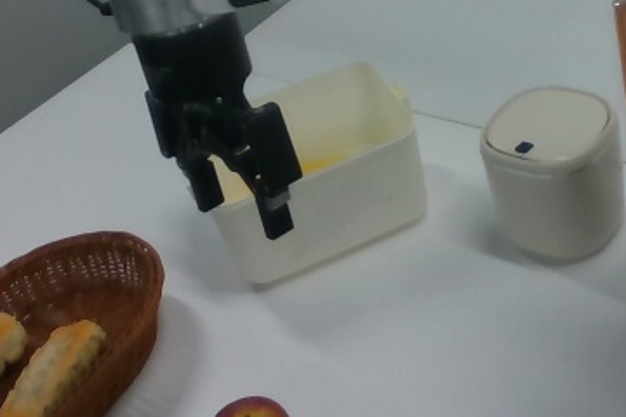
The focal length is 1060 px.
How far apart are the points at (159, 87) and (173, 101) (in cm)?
1.4
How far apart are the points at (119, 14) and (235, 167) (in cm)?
13.2
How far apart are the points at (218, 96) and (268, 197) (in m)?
0.080
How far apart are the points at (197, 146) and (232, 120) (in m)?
0.065
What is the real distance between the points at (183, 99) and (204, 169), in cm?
11.2
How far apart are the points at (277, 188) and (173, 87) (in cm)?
9.9
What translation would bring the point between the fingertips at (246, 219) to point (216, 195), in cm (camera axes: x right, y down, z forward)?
-2.8, -1.6, 3.2
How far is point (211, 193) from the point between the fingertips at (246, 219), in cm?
4.5
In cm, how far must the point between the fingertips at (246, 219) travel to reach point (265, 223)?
5.1
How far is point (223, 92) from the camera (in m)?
0.730
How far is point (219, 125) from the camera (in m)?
0.744
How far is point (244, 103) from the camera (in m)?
0.741
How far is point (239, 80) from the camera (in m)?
0.738
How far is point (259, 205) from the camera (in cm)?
75.0
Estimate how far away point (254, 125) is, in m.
0.713
